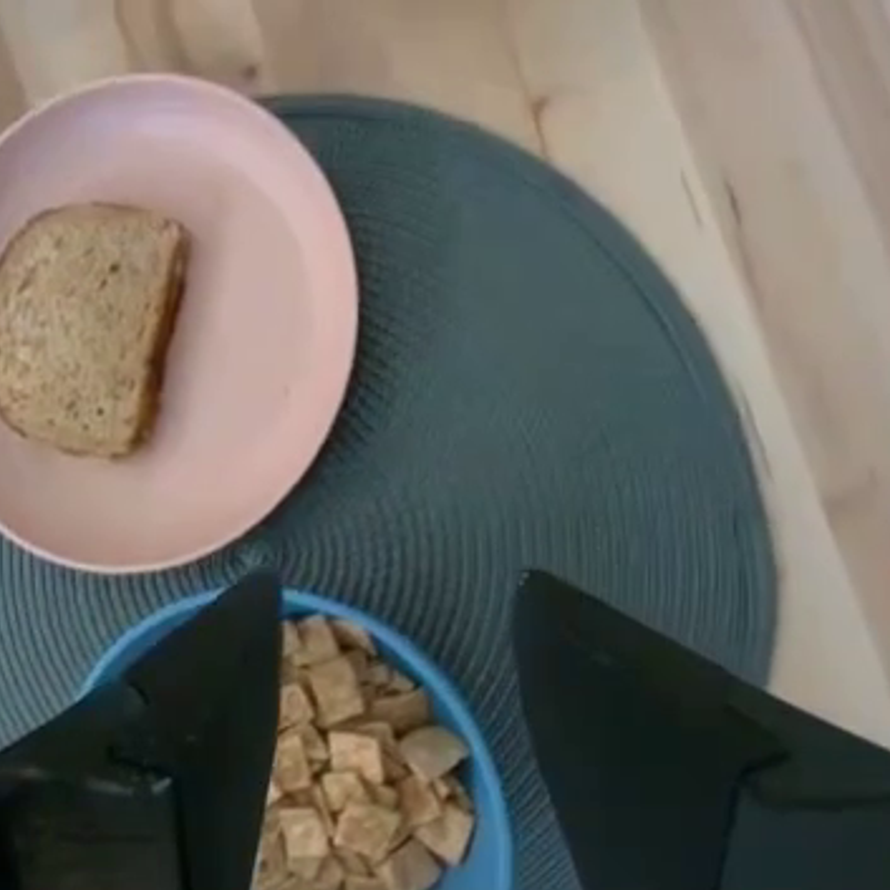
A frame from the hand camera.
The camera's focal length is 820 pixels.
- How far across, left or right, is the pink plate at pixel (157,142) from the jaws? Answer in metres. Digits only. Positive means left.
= +0.079
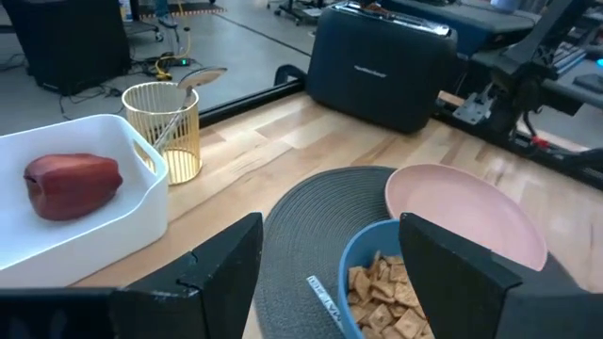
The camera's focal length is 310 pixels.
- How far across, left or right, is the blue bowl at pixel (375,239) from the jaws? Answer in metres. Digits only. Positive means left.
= -0.056
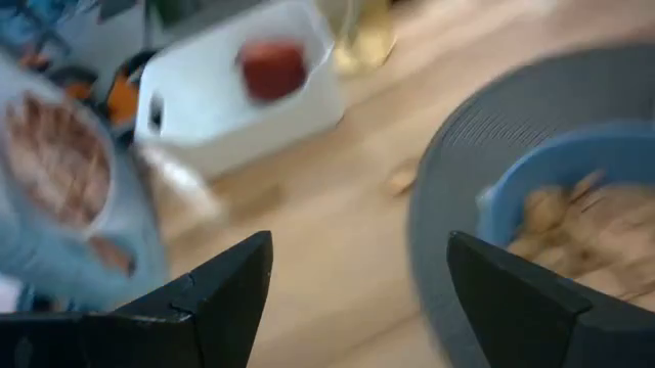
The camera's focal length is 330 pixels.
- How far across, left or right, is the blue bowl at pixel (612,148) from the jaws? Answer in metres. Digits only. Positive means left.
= -0.153
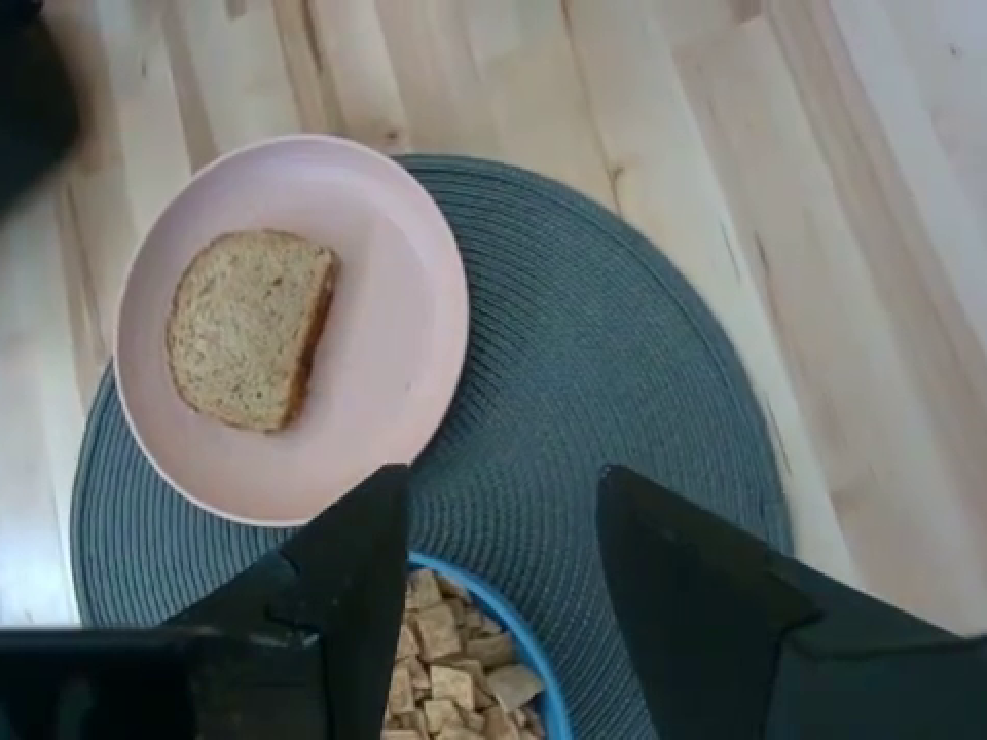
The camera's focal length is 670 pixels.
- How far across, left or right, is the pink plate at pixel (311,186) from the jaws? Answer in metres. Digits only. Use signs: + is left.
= +0.080
